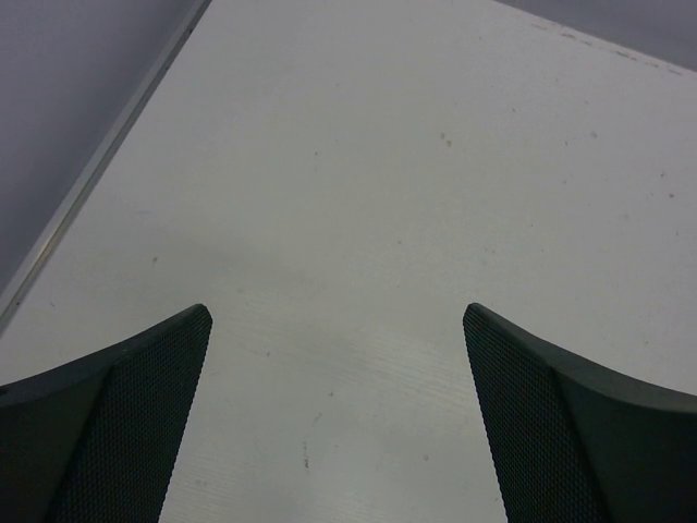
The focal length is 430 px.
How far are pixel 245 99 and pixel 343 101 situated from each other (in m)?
0.103

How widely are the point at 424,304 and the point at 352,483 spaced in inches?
6.33

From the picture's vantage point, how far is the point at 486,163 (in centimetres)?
45.3

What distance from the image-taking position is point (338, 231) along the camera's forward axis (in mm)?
403

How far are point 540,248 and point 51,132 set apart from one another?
474 mm

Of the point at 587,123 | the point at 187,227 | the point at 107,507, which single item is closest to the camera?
the point at 107,507

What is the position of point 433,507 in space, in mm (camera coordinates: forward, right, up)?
(332, 62, -191)

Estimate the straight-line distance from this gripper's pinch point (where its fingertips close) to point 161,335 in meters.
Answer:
0.056

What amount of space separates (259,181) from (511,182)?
0.856 feet

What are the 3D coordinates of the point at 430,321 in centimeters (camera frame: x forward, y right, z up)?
(38.4, 6.8, -5.2)

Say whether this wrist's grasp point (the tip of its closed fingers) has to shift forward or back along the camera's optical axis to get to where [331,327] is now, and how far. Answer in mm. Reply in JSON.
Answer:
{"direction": "forward", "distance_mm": 223}

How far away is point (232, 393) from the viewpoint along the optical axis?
13.47 inches

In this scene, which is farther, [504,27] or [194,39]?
[504,27]

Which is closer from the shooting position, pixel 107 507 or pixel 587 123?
pixel 107 507

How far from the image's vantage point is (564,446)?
0.267 ft

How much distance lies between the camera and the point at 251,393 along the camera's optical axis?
0.344 metres

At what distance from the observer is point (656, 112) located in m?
0.513

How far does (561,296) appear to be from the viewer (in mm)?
410

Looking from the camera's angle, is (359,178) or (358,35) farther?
(358,35)

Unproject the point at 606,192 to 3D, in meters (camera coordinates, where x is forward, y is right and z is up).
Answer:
(0.462, 0.275, 0.080)

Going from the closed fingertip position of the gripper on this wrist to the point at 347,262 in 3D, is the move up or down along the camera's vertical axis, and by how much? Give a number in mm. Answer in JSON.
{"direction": "up", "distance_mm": 27}

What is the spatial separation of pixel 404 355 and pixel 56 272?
30.6 cm

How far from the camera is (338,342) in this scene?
14.45 inches

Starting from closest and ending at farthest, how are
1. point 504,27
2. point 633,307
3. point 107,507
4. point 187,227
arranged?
point 107,507
point 187,227
point 633,307
point 504,27

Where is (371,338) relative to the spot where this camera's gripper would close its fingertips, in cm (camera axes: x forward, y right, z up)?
(22.4, 2.3, -4.0)

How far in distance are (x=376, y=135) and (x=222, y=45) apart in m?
0.198

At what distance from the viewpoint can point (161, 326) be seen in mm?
124
